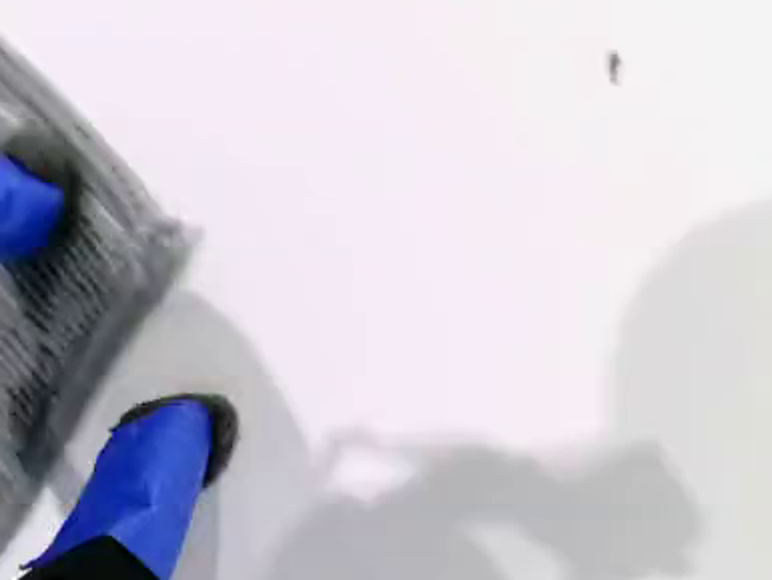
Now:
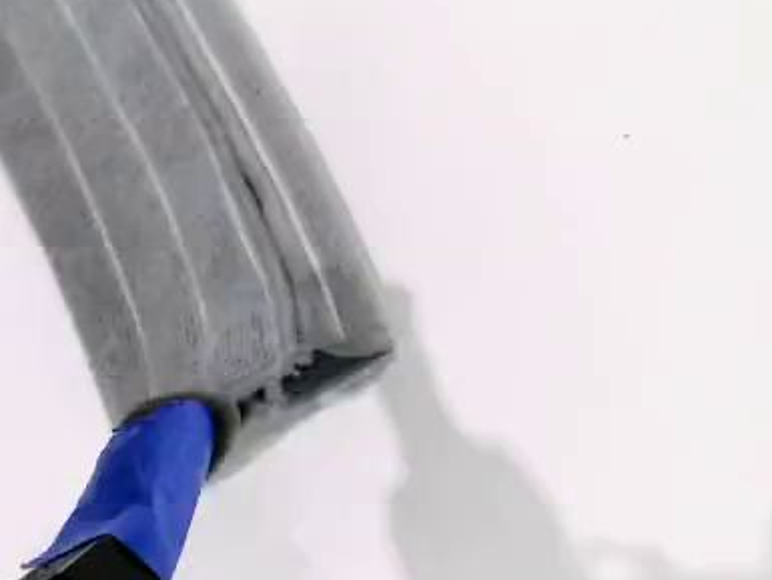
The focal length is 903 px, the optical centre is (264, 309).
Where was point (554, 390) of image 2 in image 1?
out of view
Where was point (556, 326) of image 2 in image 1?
out of view
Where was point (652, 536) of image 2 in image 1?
out of view
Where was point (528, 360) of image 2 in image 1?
out of view
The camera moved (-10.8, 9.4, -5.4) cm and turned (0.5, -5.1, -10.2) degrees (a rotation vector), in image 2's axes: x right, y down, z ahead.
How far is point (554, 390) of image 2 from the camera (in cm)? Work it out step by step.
In image 1: out of view, so can't triangulate
Depth ~ 22.0 cm
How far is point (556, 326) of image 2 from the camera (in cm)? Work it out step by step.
In image 1: out of view, so can't triangulate
Depth ~ 21.9 cm
